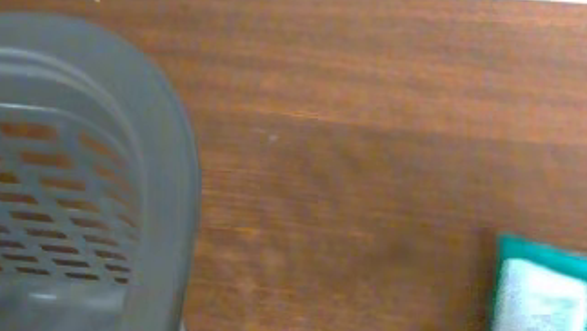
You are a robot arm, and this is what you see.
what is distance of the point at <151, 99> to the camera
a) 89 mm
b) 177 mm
b
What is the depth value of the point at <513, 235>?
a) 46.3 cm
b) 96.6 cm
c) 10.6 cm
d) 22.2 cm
a
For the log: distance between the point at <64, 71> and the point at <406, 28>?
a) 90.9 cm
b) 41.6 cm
b
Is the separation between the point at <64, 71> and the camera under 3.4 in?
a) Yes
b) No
b
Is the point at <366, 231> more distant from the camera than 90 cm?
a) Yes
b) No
b
